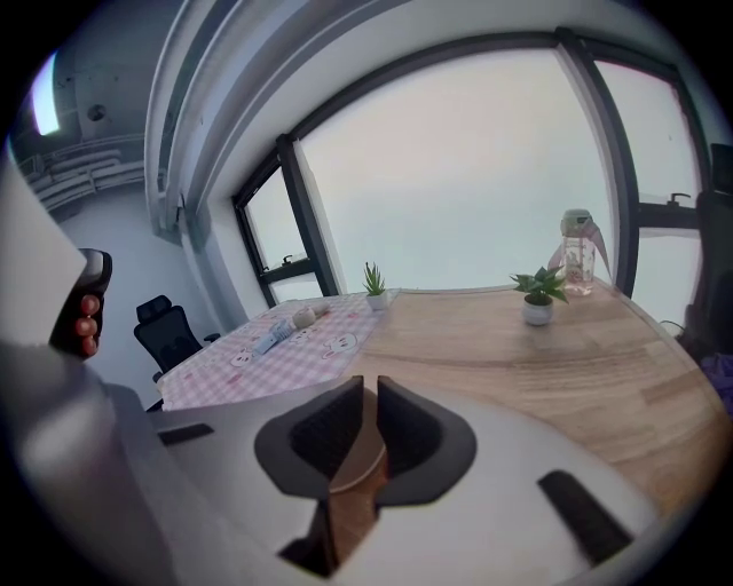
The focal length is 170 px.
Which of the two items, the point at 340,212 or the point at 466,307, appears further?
the point at 340,212

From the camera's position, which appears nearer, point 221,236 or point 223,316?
point 221,236

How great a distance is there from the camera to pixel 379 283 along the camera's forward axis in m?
0.49

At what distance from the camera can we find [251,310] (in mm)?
1493

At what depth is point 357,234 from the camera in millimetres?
987

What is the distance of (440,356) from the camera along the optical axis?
26.4 cm

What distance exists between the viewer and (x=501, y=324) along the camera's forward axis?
28.1 cm

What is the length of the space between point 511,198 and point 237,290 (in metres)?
2.06

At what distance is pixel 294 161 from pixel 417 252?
0.97 meters

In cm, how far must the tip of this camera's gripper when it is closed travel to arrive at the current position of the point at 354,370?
20.6

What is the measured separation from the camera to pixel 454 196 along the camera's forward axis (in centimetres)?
67.4

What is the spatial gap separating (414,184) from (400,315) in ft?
2.15

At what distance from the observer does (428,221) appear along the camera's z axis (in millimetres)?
773

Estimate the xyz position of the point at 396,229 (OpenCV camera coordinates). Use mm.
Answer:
(134, -324, 866)

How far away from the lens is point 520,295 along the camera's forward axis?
340mm

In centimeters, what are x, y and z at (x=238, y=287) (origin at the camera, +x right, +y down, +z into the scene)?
(-125.2, -3.5, 140.2)

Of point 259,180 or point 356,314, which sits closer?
point 356,314

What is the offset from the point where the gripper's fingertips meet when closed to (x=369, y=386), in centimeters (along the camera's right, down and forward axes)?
(0.4, 9.4, 14.2)

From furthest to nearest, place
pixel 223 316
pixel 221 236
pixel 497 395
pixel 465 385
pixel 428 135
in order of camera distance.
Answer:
pixel 223 316, pixel 221 236, pixel 428 135, pixel 465 385, pixel 497 395

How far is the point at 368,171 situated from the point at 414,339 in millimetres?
877

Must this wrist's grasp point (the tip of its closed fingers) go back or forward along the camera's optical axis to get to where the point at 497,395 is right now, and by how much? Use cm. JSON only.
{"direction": "forward", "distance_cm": 5.8}

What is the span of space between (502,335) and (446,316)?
0.436ft

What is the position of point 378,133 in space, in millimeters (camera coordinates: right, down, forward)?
(37, -803, 694)

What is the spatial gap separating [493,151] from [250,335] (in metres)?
1.24

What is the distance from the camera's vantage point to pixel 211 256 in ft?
4.78

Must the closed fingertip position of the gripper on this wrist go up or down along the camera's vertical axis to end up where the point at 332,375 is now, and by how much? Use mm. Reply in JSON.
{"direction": "down", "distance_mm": 101}

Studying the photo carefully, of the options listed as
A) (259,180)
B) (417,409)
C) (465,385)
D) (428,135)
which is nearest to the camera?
(417,409)
